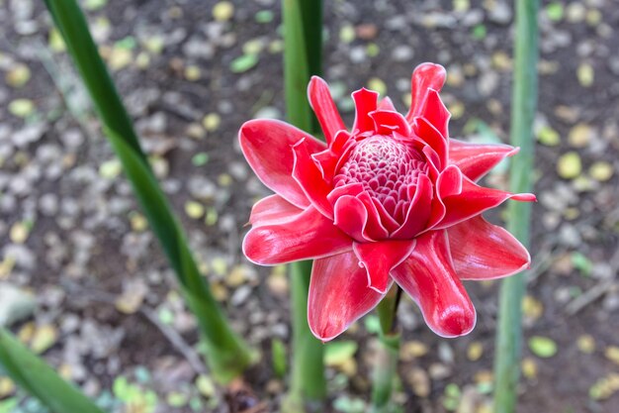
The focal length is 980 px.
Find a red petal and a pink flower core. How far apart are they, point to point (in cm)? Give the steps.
Red petal: at (295, 240), depth: about 45.2 cm
Pink flower core: at (385, 172), depth: about 45.4 cm
Gap in the image plane: about 5.2 cm
Depth gap = 45.4 - 45.2 = 0.2 cm
Distance = sqrt(gap in the image plane^2 + depth gap^2) = sqrt(5.2^2 + 0.2^2) = 5.2 cm
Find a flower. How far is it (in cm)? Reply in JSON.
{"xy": [380, 208], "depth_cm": 44.9}
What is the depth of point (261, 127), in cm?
47.9
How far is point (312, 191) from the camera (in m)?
0.455
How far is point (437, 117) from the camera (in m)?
0.464
